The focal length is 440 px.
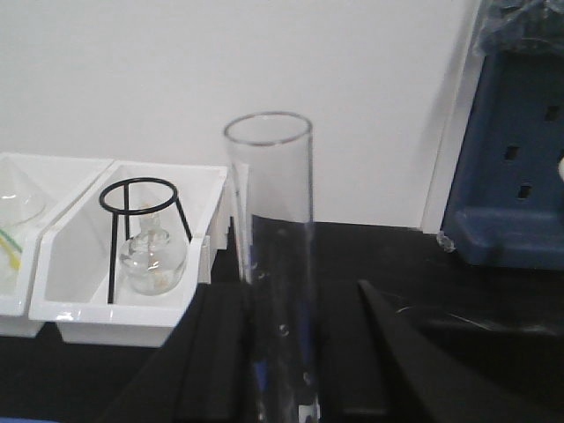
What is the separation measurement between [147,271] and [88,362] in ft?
0.352

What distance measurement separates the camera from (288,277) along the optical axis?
10.0cm

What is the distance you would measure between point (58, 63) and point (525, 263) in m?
0.655

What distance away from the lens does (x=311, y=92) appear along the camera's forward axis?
585 mm

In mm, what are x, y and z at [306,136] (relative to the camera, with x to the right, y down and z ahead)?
(6, -14, 99)

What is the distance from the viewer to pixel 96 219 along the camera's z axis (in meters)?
0.513

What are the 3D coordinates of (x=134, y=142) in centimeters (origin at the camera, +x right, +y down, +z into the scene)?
(-21.0, -8.0, 63.3)

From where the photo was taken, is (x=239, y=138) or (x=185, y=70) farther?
(x=185, y=70)

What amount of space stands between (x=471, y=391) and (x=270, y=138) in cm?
6.2

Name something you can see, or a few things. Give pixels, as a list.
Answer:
- slim clear glass test tube (269, 256)

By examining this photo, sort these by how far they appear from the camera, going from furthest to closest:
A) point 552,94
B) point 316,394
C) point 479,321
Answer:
point 552,94, point 479,321, point 316,394

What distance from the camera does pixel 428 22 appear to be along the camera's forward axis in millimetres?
536

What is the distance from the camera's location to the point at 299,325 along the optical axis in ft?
0.328

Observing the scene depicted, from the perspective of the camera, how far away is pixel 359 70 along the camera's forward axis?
1.862ft

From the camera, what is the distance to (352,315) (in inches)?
3.97

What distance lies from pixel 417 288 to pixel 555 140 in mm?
264

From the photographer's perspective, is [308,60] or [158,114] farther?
[158,114]

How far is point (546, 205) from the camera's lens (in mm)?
613
